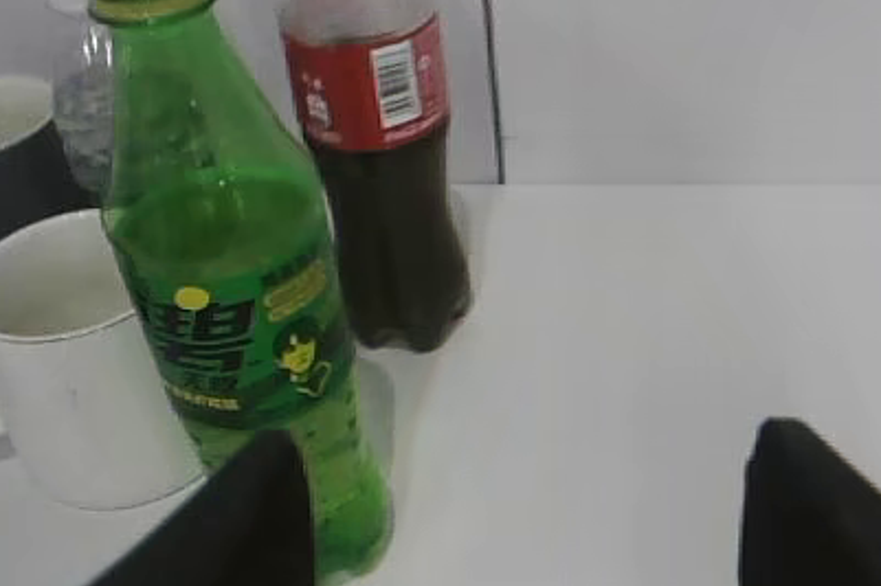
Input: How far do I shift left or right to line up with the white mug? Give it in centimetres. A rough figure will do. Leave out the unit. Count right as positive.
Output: -17
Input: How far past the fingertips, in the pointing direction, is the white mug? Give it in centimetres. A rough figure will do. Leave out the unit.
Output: 25
